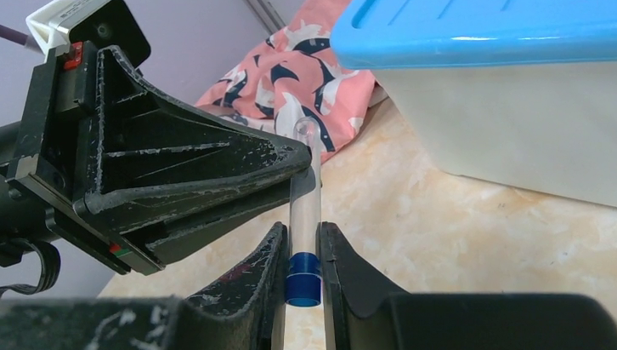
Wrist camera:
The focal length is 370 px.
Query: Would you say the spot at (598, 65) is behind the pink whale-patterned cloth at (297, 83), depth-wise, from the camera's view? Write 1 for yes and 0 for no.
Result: 0
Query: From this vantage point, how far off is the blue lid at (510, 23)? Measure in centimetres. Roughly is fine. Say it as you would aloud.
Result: Nineteen centimetres
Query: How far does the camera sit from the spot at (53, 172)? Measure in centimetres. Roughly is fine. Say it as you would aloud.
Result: Thirteen centimetres
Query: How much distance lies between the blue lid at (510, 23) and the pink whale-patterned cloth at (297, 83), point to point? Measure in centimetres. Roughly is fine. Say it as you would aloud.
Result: Thirty-seven centimetres
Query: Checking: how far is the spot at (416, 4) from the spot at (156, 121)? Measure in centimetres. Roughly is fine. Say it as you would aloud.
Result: Twenty centimetres
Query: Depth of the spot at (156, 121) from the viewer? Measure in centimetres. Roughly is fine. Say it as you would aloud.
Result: Seventeen centimetres
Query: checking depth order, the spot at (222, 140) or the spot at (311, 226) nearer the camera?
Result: The spot at (311, 226)
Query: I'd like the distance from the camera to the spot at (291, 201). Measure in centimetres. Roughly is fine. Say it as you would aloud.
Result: Fifteen centimetres
